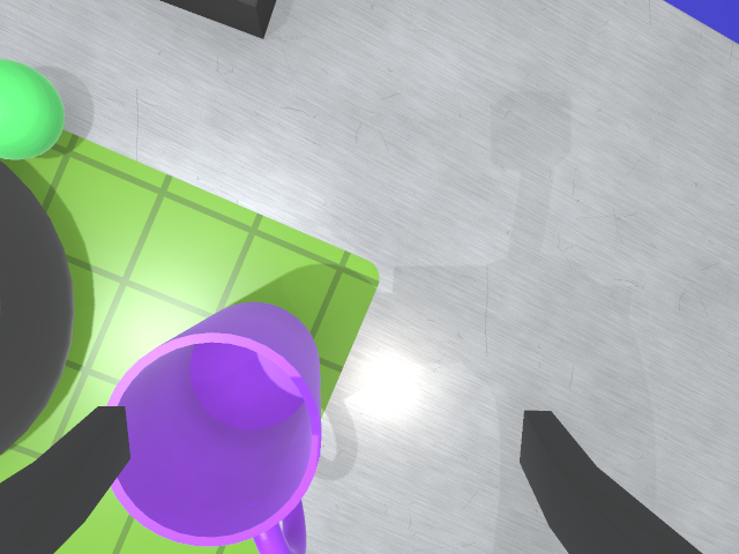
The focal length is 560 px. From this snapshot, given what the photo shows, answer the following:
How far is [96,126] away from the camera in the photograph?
27.1 centimetres

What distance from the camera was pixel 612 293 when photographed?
29.9 centimetres

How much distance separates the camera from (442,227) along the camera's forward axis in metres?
0.289

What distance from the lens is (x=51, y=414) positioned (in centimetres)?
27.4

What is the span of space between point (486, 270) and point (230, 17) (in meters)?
0.177

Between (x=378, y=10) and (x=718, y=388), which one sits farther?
(x=718, y=388)

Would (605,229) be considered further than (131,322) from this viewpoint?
Yes

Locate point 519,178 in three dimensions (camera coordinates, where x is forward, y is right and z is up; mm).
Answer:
(291, 78, 52)

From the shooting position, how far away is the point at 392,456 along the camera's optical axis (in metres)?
0.291

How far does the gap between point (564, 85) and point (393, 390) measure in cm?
18.3

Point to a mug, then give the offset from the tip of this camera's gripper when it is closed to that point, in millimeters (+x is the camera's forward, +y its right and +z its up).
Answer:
[224, 431], offset (125, -59, -34)

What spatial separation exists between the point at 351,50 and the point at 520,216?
0.122 meters

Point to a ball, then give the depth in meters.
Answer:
[28,112], 0.233 meters

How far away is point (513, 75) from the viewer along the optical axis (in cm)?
28.9

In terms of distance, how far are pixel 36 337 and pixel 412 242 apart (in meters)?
0.187

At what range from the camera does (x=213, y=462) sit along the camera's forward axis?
0.230 meters

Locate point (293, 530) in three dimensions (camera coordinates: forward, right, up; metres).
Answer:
(0.230, -0.031, -0.105)

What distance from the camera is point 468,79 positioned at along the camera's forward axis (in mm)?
287
